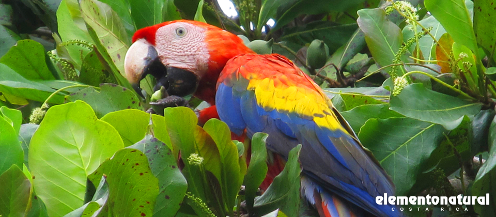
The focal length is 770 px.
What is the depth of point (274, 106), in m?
1.014
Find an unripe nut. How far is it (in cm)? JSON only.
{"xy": [317, 54], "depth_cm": 112.3}
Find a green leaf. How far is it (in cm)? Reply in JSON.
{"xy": [433, 106], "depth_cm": 89.5}
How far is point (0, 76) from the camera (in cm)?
100.5
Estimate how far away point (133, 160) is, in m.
0.729
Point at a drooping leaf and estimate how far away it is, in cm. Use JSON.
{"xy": [226, 159], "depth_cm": 82.6}
